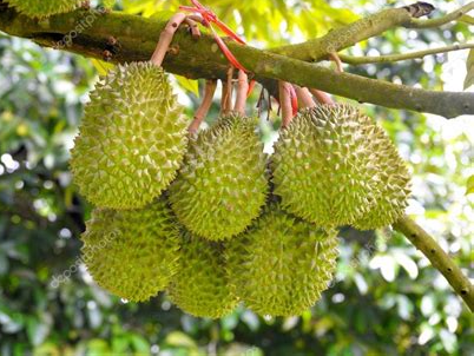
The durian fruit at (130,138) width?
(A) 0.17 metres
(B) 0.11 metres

(A) 0.17 metres

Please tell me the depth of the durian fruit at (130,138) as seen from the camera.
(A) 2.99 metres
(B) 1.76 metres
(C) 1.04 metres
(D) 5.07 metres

(B) 1.76 metres

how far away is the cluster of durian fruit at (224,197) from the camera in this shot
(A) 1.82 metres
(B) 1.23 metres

(A) 1.82 metres

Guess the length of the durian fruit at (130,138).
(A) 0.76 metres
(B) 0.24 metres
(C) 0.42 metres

(B) 0.24 metres

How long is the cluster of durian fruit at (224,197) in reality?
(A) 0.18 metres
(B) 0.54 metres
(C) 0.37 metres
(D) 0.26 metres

(B) 0.54 metres

